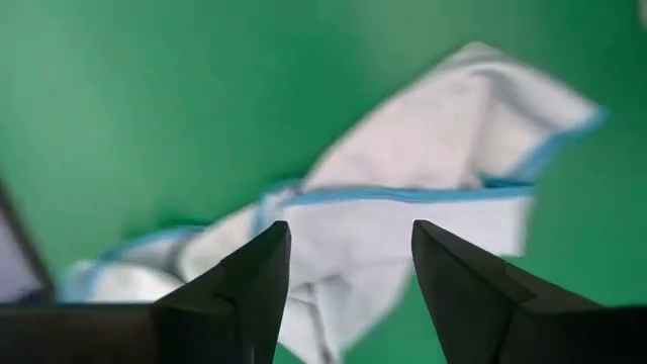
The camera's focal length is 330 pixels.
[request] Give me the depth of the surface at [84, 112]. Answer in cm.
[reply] 20.0cm
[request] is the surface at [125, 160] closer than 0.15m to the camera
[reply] no
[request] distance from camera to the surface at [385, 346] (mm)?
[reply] 255mm
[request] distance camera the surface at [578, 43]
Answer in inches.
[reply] 6.7in
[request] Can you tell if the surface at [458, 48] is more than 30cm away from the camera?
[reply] no
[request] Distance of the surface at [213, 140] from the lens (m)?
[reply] 0.202m
